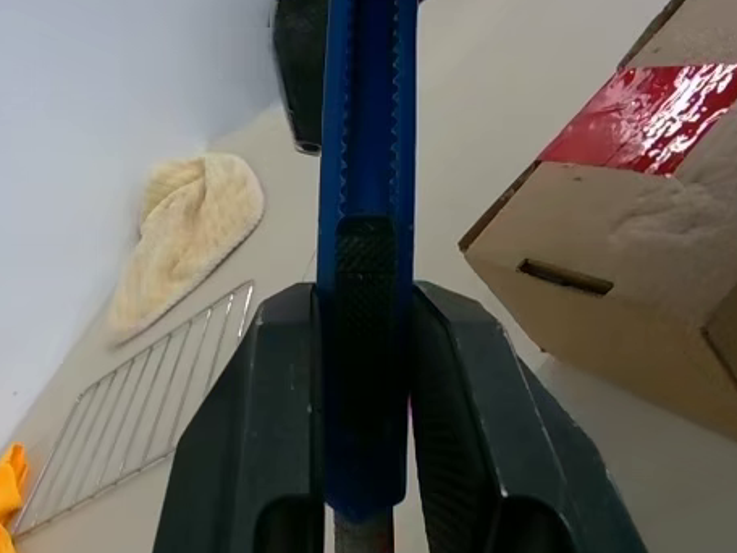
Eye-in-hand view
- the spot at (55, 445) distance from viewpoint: 52.0 centimeters
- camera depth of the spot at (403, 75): 9.2 centimeters
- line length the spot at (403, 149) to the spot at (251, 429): 4.6 centimeters
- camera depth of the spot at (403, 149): 9.1 centimeters
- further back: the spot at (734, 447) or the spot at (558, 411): the spot at (734, 447)
